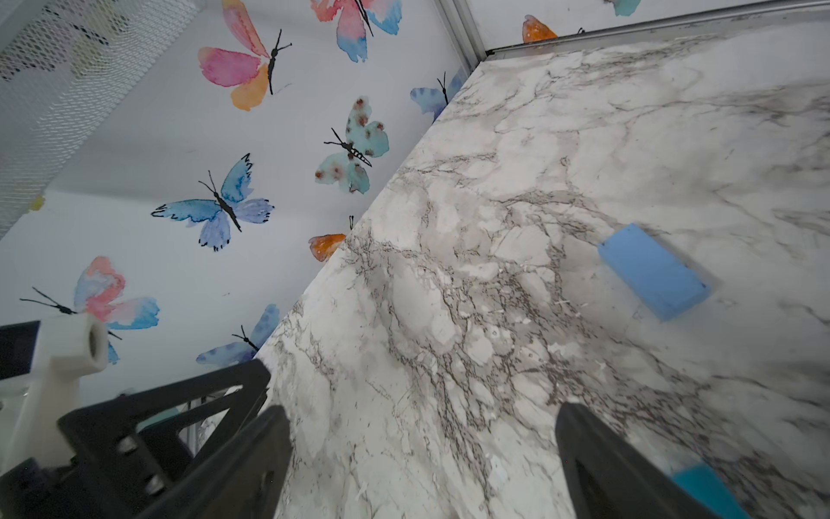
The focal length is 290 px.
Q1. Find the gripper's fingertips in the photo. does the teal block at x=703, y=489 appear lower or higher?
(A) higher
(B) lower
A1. (B) lower

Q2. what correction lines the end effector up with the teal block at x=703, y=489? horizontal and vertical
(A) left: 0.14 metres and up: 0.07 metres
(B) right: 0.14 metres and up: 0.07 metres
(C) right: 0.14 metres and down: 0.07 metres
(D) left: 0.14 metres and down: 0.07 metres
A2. (C) right: 0.14 metres and down: 0.07 metres

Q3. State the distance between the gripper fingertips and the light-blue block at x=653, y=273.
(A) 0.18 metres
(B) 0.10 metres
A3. (A) 0.18 metres

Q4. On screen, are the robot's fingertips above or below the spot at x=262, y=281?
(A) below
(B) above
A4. (A) below

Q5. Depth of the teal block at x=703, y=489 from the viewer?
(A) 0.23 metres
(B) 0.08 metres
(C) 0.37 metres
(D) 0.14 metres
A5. (D) 0.14 metres

